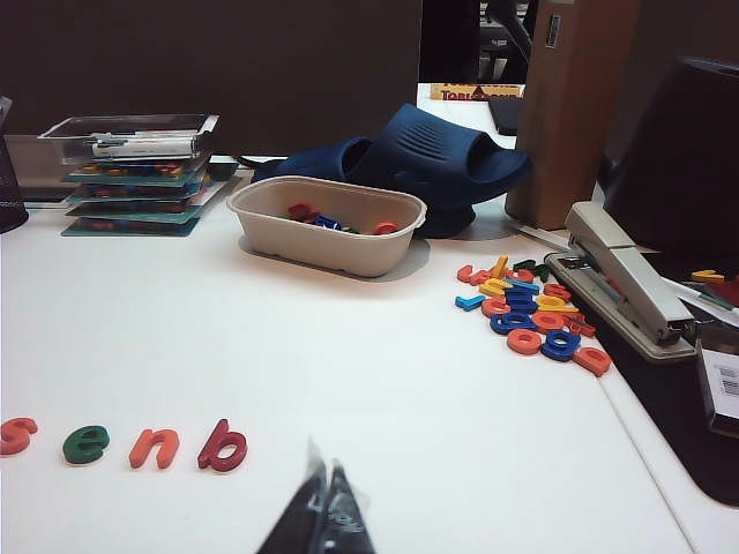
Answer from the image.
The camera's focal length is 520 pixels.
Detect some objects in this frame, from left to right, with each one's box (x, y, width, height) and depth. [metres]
black mesh cup: [0, 96, 29, 137], 0.557 m
red letter s: [0, 418, 38, 37], 0.298 m
clear plastic case: [39, 114, 179, 51], 0.571 m
clear plastic case: [61, 156, 148, 31], 0.574 m
orange letter n: [129, 429, 50, 40], 0.298 m
beige plastic container: [226, 177, 200, 100], 0.544 m
yellow Toblerone box: [430, 83, 94, 17], 1.193 m
cardboard box: [506, 0, 134, 230], 0.478 m
stapler: [545, 202, 151, 162], 0.425 m

